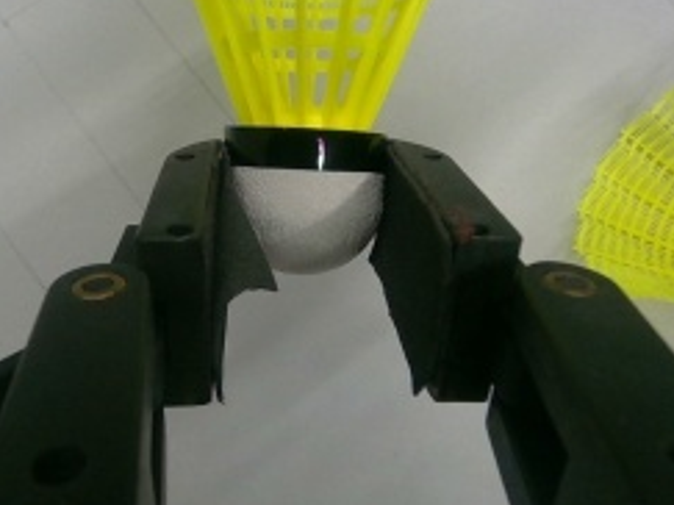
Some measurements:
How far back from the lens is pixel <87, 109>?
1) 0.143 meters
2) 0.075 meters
1)

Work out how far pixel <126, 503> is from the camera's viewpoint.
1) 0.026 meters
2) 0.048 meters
2)

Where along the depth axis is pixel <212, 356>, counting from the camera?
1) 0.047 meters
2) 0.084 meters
2)

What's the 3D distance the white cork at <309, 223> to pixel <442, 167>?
0.024 meters

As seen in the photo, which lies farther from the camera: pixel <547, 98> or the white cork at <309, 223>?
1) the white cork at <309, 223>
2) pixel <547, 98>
2)

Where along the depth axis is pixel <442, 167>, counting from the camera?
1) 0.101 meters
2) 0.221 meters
1)

